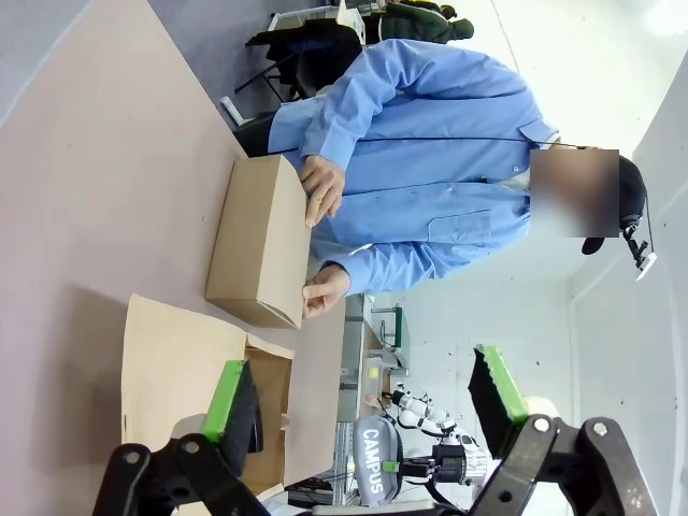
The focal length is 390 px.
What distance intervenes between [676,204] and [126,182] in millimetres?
2864

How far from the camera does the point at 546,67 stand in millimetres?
2324

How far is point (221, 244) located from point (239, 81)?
1.948 m

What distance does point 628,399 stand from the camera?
6.932 ft

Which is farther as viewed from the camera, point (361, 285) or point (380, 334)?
point (380, 334)

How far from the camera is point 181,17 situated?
1.523 m

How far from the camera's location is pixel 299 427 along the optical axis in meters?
0.881

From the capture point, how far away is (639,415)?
1.934m

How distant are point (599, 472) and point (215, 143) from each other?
605 mm

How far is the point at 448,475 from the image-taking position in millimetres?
733

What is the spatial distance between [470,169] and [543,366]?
121.01 inches

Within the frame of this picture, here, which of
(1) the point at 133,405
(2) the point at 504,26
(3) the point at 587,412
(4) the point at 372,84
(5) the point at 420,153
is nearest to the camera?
(1) the point at 133,405

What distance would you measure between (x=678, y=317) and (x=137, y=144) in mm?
2712

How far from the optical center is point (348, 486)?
1873 mm

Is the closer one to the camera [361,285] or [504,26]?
[361,285]

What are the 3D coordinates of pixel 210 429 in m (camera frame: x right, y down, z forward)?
(-0.038, 0.046, 0.098)

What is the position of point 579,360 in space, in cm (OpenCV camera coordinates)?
(213.5, 87.7, 300.9)

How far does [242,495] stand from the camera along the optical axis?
77 millimetres

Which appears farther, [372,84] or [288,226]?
[372,84]

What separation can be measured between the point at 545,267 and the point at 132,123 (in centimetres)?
373.4

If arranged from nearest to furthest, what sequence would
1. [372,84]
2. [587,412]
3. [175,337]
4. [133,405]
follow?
[133,405] < [175,337] < [372,84] < [587,412]

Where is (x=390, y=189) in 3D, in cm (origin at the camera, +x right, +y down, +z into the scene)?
(10.0, -15.8, 81.7)

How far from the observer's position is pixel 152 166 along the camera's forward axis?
16.80 inches
